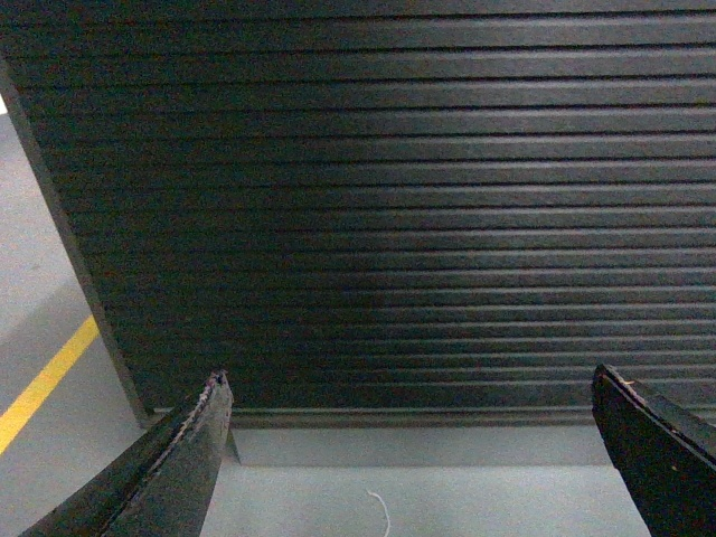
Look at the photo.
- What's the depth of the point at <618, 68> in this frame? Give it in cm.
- 36.4 centimeters.
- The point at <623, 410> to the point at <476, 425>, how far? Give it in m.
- Just about 0.547 meters.
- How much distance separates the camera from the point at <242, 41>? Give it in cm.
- Around 35.7 centimeters.
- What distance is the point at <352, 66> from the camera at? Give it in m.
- It's 0.366 meters away.
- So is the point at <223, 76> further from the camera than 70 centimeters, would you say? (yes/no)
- No.
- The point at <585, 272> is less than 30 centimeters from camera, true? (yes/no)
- No.
